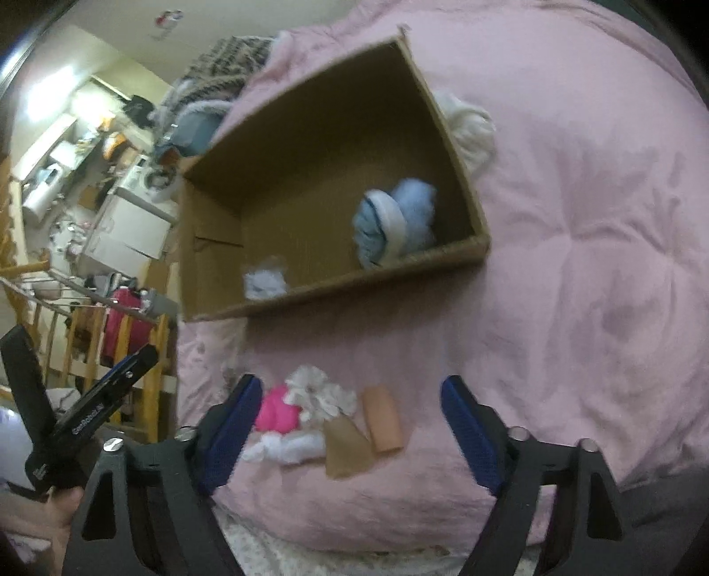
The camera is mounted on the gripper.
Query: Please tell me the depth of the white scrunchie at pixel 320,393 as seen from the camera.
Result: About 21.0cm.
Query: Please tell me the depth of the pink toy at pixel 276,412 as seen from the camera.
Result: About 22.2cm.
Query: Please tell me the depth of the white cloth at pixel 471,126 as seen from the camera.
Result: About 21.2cm.
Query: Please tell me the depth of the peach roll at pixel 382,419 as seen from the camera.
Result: About 18.5cm.
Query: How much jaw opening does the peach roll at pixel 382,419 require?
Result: About 2.5cm.
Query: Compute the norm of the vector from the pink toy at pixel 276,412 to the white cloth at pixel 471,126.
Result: About 33.3cm.
